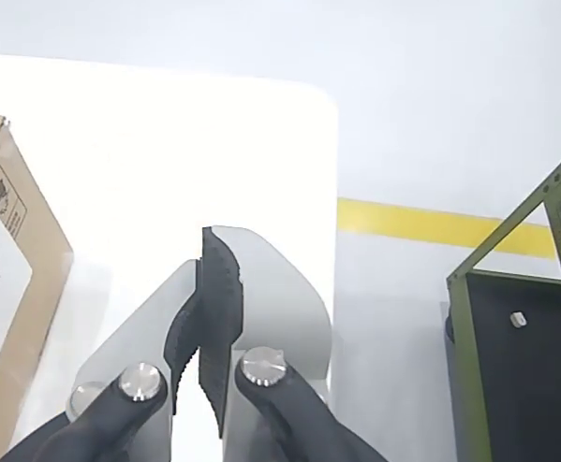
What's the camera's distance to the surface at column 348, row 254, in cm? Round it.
115 cm

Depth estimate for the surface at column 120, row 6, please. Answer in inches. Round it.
63 in

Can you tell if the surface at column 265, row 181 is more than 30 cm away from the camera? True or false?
true

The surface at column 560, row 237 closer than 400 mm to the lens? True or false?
false

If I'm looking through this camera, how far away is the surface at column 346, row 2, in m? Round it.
1.74 m

